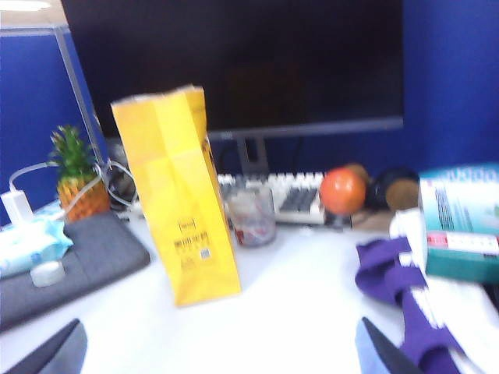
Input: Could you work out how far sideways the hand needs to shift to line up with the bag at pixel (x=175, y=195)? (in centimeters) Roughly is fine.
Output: Left by 10 cm.
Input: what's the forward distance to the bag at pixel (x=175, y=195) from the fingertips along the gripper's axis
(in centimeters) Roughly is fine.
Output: Roughly 30 cm.
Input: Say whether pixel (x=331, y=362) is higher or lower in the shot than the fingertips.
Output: Lower.
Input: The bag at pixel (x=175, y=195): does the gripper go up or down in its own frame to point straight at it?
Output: Down.
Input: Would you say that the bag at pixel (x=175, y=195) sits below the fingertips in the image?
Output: No.
